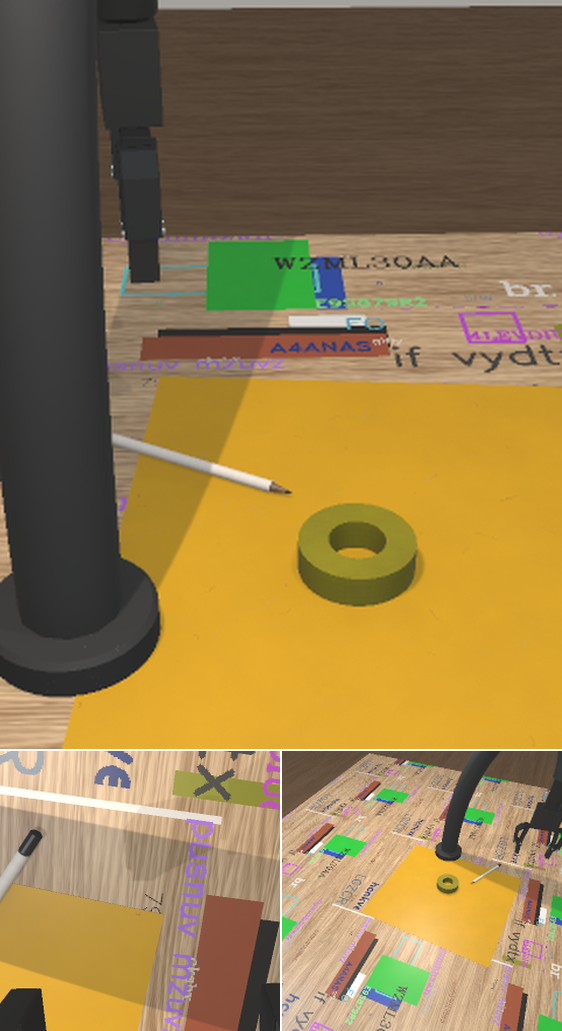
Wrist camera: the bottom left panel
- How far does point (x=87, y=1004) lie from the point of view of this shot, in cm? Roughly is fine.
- 27cm
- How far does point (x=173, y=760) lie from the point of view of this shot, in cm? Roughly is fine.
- 21cm
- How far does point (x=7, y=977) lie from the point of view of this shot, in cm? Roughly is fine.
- 27cm
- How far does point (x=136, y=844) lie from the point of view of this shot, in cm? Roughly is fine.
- 23cm
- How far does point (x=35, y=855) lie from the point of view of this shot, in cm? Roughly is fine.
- 24cm
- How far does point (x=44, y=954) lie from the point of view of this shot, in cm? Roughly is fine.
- 26cm
